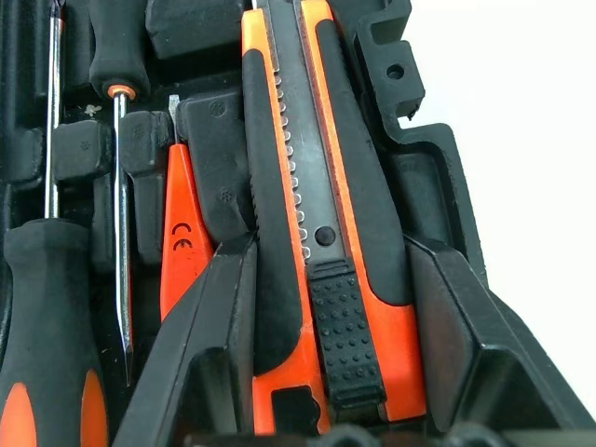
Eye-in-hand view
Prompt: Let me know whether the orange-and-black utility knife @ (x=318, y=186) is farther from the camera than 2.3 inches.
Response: yep

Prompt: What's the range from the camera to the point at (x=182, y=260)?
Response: Roughly 4 inches.

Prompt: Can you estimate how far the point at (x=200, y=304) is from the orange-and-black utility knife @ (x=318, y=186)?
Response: I get 2 inches.

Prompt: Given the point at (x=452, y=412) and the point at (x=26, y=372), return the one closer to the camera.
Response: The point at (x=452, y=412), I think.

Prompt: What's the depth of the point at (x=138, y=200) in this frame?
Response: 4 inches, roughly.

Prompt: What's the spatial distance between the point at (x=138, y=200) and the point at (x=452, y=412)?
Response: My estimate is 4 inches.

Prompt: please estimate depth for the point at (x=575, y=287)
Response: Around 4 inches.

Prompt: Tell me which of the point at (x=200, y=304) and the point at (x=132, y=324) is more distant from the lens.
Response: The point at (x=132, y=324) is the more distant one.

